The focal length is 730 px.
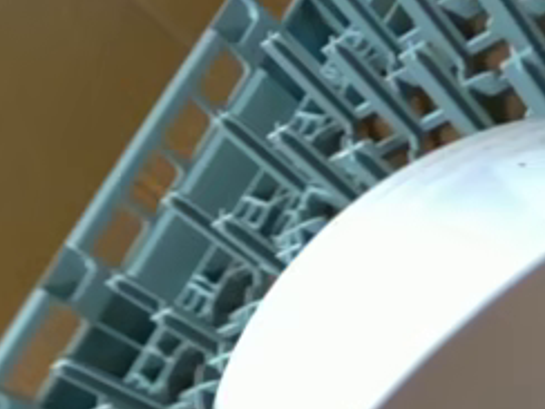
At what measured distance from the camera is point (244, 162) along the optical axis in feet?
1.532

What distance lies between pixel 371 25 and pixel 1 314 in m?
0.387

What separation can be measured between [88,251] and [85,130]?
0.201 meters

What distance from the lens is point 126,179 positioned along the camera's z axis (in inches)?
16.85

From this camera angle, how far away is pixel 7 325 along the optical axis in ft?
1.998

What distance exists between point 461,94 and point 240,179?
0.152 m

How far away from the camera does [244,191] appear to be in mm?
474

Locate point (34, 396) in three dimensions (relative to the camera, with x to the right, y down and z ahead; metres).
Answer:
(-0.143, 0.115, 0.422)

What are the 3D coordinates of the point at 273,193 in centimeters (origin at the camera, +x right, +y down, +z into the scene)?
(-0.1, -0.7, 47.4)

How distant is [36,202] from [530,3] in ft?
1.312

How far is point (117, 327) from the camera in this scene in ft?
1.453

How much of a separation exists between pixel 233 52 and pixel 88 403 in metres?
0.234

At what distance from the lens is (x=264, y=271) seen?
430 mm

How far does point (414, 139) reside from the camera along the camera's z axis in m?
0.401

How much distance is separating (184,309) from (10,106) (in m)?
0.239

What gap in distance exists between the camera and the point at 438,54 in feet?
1.373

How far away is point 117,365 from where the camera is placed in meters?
0.448

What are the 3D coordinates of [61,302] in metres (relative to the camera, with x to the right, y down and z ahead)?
(-0.125, 0.058, 0.418)
